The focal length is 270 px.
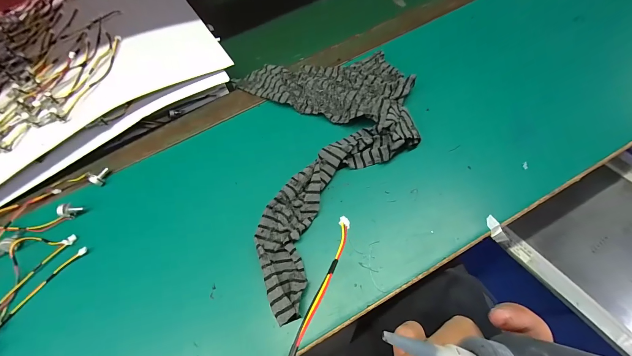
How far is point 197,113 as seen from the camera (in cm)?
40.7

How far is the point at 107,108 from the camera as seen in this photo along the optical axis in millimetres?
356

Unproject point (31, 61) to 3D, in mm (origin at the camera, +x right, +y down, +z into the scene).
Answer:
(-414, -170, 394)

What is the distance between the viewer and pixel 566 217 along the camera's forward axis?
24.57 inches

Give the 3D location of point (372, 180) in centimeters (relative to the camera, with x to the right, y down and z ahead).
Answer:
(6.6, 0.3, 31.9)

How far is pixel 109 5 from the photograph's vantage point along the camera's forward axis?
1.421 ft

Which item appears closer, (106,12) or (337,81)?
(337,81)

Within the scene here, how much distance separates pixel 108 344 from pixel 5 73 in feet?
2.385

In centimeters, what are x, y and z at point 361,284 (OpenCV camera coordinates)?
(4.5, 10.5, 26.8)

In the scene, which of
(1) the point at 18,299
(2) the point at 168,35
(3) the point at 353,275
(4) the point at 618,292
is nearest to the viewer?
(3) the point at 353,275

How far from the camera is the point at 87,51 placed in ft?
1.285

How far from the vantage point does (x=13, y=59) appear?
15.59 inches

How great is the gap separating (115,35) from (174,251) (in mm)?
751

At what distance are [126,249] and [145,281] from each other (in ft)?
0.419

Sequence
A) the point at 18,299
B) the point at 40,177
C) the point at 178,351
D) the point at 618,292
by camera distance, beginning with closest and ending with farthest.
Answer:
the point at 18,299
the point at 40,177
the point at 618,292
the point at 178,351

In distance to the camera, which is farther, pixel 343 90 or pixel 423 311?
pixel 343 90

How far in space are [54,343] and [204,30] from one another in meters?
0.798

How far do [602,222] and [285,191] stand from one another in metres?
0.759

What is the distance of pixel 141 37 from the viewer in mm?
410

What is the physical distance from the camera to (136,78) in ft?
1.248

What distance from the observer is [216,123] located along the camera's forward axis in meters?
0.390

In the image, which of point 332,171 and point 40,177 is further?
point 40,177

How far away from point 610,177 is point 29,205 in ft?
3.721
